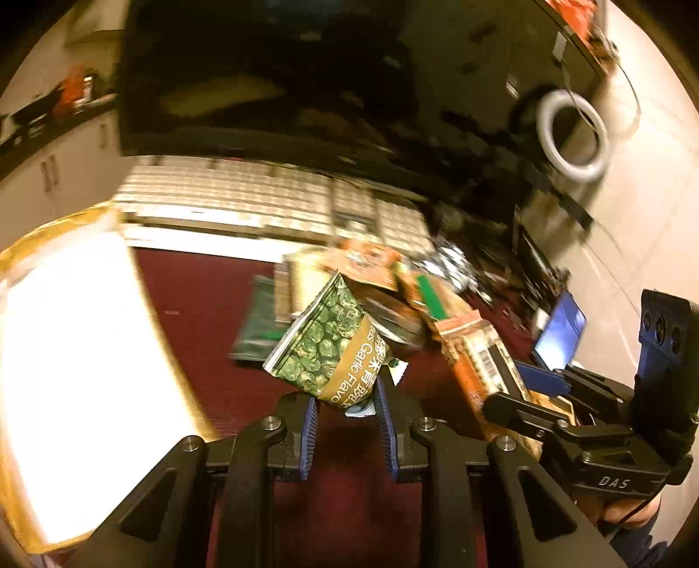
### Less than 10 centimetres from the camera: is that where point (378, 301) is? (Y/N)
N

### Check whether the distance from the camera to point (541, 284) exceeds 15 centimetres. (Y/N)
Y

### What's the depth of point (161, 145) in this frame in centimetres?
26.9 centimetres

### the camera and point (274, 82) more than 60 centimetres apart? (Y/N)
N

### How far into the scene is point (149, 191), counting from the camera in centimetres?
24.2 centimetres

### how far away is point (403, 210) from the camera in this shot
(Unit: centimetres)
37.2 centimetres

